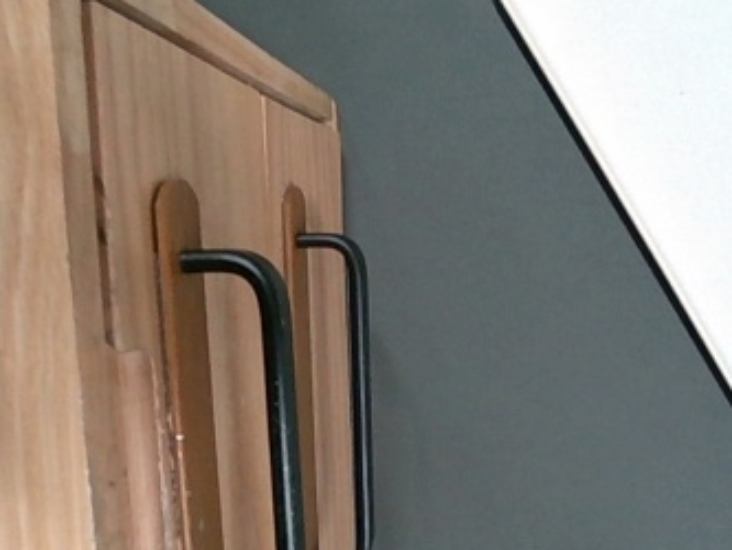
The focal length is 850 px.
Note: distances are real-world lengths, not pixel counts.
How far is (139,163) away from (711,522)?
42.5 centimetres

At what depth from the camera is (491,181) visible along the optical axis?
517mm

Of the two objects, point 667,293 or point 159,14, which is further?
point 667,293

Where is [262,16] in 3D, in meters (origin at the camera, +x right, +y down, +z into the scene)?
(-0.063, -0.156, 0.533)

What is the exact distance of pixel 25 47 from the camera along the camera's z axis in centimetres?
20.2

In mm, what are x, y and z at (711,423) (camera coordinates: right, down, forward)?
(209, 90, 504)

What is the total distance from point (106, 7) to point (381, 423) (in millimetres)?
362

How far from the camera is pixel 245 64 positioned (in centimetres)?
34.2

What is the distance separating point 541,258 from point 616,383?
9.0cm

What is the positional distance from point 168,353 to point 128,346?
22 millimetres

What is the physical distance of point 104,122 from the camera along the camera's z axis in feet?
0.737

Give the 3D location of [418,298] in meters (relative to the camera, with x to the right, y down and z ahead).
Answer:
(0.033, 0.015, 0.531)

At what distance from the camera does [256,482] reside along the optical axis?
32.0 centimetres

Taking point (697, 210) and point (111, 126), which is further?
point (697, 210)

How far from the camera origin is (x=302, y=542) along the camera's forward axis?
0.262 m

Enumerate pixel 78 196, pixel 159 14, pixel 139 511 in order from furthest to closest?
pixel 159 14 → pixel 139 511 → pixel 78 196

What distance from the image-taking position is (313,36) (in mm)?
529

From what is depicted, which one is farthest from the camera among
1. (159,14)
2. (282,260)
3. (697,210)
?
(697,210)

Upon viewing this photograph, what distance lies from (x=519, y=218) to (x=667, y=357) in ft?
0.401

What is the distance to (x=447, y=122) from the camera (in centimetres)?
51.9

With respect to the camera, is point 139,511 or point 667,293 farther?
point 667,293

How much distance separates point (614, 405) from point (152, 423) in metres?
0.348

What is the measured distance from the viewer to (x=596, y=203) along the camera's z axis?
19.99 inches
